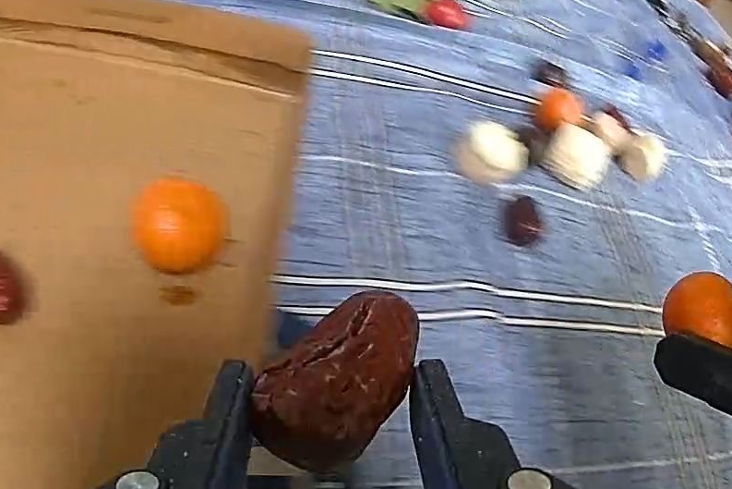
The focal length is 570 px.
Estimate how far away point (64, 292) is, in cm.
19.9
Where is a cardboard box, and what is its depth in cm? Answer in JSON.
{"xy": [20, 128], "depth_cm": 24.4}
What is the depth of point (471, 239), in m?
0.269
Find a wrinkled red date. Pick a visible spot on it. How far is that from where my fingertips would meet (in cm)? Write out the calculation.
Where the fingertips would meet: pixel (332, 375), depth ≈ 13.1 cm
Wrinkled red date: pixel (328, 395), depth ≈ 10.6 cm
Ahead = object depth − fingertip depth = 10.6 − 13.1 = -2.5 cm
Right of the fingertips ≈ -0.1 cm
Down from the fingertips ≈ -0.3 cm
Distance = √(ahead² + right² + down²) = √((-2.5)² + (-0.1)² + (-0.3)²) = 2.5 cm
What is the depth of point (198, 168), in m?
0.254
